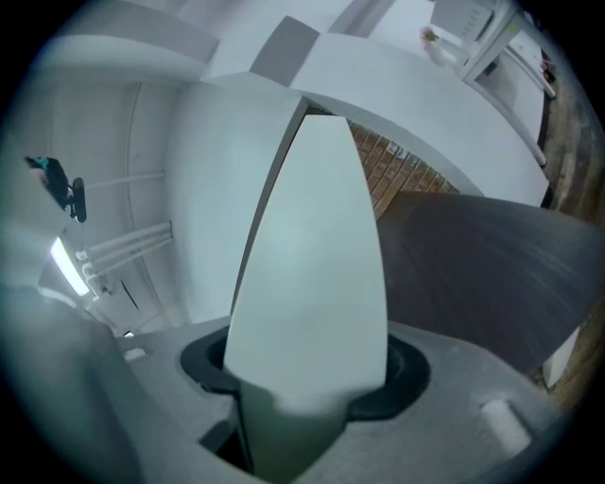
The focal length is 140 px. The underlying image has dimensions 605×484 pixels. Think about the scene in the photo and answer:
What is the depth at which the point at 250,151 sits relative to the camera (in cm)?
78.7

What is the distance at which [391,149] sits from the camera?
58.3cm

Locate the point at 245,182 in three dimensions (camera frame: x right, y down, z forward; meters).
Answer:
(-0.385, -0.402, 0.883)

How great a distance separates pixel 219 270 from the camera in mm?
1421

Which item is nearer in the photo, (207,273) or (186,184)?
(186,184)

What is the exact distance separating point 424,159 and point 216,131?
138.8cm

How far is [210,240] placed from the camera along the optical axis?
1302 mm

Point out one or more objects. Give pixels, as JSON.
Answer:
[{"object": "folder", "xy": [313, 245]}]

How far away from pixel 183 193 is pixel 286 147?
1.370 meters

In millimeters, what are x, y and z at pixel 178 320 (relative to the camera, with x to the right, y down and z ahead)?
(-3298, 2096, 2769)

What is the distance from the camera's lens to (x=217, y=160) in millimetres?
922

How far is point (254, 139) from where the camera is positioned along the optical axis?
0.744m

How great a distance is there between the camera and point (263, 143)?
732 millimetres

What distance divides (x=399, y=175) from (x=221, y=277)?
1803mm

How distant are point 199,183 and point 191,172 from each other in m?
0.212

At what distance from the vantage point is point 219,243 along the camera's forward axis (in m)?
1.243

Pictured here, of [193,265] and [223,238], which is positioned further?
[193,265]

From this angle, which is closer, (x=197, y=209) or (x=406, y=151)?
(x=406, y=151)
